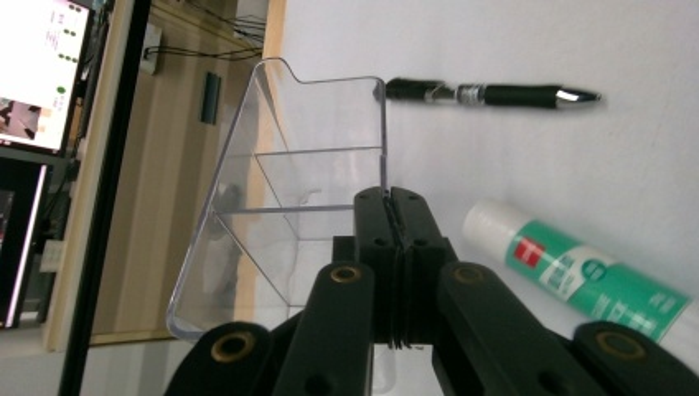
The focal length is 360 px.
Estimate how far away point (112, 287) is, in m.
1.156
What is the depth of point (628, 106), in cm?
15.1
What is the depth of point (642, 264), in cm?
13.9
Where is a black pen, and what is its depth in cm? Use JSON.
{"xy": [546, 96], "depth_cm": 16.9}
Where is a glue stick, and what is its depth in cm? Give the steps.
Location: (605, 289)
Opposite edges: (575, 307), (604, 253)
Apparent size = sqrt((604 - 575)^2 + (307 - 253)^2) = 61 px
True size ≈ 2.3 cm
Distance from the camera = focal length * true size / apparent size = 360 * 2.3 / 61 = 13.6 cm
